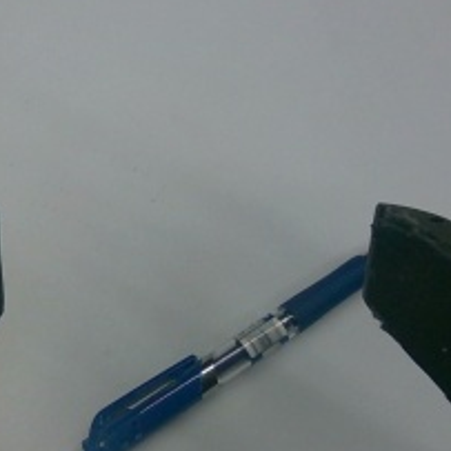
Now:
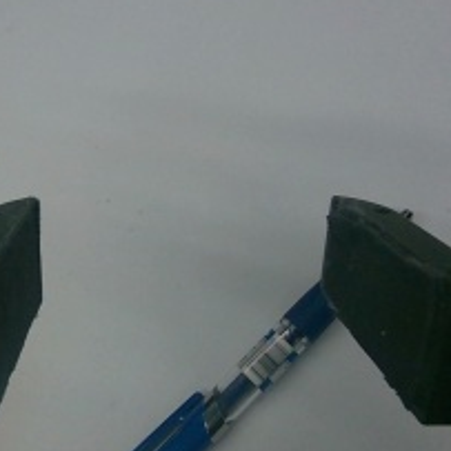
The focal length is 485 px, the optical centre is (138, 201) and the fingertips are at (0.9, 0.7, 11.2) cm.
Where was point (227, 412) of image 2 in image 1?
[221, 375]
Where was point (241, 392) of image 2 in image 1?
[236, 360]
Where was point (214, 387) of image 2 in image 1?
[210, 353]
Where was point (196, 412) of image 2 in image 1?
[190, 372]
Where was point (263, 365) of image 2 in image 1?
[260, 342]
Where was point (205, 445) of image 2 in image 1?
[195, 400]
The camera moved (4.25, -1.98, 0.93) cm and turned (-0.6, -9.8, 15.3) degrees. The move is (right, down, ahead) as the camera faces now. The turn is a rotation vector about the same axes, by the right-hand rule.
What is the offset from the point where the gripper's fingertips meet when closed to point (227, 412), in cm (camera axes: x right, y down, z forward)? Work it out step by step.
Same point in image 1: (221, 375)
Lens distortion: small
Without the rotation = (221, 375) rotated by (0.6, 9.8, -15.3) degrees = (354, 338)
Parallax in x = 354 − 227 = 127 px
Pixels from centre = 354 − 138 = 216 px
Depth = (focal length × move right − pixels from centre × move ahead) ÷ parallax = (485 × 4.25 − 216 × 0.93) ÷ 127 = (2061.25 − 200.88) ÷ 127 = 1860.37 ÷ 127 = 14.6 cm
Right of the camera = (x − centre x) × depth ÷ focal length = (227 − 138) × 14.6 ÷ 485 = 2.7 cm
Down from the camera = (y − centre y) × depth ÷ focal length = (412 − 201) × 14.6 ÷ 485 = 6.4 cm
Offset = (right, down, depth) − fingertips = (2.7, 6.4, 14.6) − (0.9, 0.7, 11.2) = (1.8, 5.7, 3.4) cm
Between the fingers? no
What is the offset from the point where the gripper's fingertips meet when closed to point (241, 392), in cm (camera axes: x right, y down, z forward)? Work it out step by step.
Same point in image 1: (236, 360)
Lens distortion: small
Without the rotation = (236, 360) rotated by (0.6, 9.8, -15.3) degrees = (366, 319)
Parallax in x = 366 − 241 = 125 px
Pixels from centre = 366 − 138 = 228 px
Depth = (focal length × move right − pixels from centre × move ahead) ÷ parallax = (485 × 4.25 − 228 × 0.93) ÷ 125 = (2061.25 − 212.04) ÷ 125 = 1849.21 ÷ 125 = 14.8 cm
Right of the camera = (x − centre x) × depth ÷ focal length = (241 − 138) × 14.8 ÷ 485 = 3.1 cm
Down from the camera = (y − centre y) × depth ÷ focal length = (392 − 201) × 14.8 ÷ 485 = 5.8 cm
Offset = (right, down, depth) − fingertips = (3.1, 5.8, 14.8) − (0.9, 0.7, 11.2) = (2.2, 5.1, 3.6) cm
Between the fingers? no
